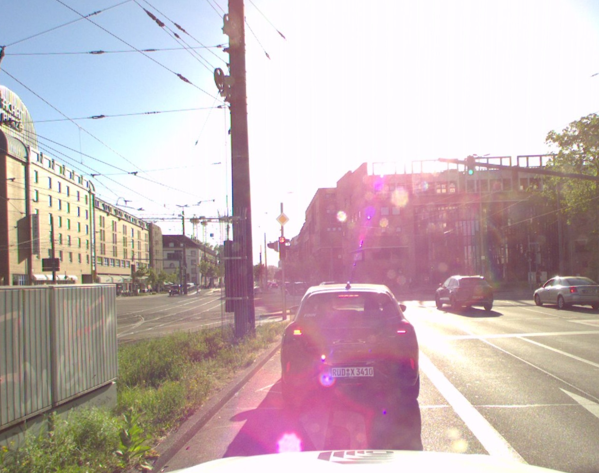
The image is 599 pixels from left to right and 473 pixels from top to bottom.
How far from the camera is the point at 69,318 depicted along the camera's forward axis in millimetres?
4628

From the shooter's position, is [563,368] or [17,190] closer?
[563,368]

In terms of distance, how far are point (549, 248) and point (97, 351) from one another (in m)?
75.3

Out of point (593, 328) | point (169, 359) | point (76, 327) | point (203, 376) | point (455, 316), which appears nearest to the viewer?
point (76, 327)

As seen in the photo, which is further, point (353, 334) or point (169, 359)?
point (169, 359)

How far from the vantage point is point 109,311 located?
5.35 metres

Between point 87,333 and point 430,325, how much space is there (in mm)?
11142

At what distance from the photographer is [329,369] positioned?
512 cm

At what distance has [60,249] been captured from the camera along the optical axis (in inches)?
3155

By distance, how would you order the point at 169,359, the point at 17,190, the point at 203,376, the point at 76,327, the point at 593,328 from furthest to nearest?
the point at 17,190
the point at 593,328
the point at 169,359
the point at 203,376
the point at 76,327

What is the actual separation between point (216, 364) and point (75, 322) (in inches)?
142

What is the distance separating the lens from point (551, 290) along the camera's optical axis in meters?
20.8

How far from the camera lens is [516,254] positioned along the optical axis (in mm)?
67549

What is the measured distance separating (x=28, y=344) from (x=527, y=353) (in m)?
8.01

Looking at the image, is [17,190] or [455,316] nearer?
[455,316]

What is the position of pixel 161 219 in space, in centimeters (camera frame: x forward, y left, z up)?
(3002, 825, 89)

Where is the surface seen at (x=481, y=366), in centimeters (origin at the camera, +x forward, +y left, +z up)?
(733, -306, -215)

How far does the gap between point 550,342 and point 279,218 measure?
11.4 m

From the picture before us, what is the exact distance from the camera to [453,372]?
7010mm

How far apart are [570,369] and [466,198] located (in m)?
69.6

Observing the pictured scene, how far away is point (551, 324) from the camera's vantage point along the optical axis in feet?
43.2

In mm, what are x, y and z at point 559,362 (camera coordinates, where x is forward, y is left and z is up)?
(7488, -4543, -2155)

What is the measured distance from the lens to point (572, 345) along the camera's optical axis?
30.3ft
